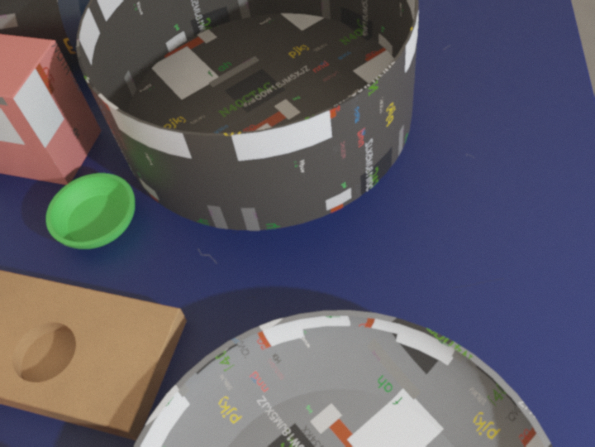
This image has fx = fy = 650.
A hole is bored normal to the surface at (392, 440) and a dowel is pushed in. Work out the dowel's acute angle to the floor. about 90°
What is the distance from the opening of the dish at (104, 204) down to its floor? about 1.1 cm
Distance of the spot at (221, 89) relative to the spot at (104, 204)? about 11.0 cm
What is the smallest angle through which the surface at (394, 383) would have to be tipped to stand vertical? about 67°
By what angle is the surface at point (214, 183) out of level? about 90°
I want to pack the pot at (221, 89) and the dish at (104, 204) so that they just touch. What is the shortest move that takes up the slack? about 0.7 cm
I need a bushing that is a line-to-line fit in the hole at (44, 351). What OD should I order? about 3.2 cm
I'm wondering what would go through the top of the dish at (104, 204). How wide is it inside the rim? about 4.7 cm
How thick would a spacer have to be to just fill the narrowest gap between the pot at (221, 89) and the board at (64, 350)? about 5.9 cm
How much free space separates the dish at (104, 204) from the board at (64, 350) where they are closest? about 2.4 cm
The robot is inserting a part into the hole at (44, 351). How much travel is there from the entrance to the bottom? about 1.0 cm
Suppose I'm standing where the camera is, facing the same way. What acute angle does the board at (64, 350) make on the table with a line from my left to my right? about 16°
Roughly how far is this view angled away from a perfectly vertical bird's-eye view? about 35°
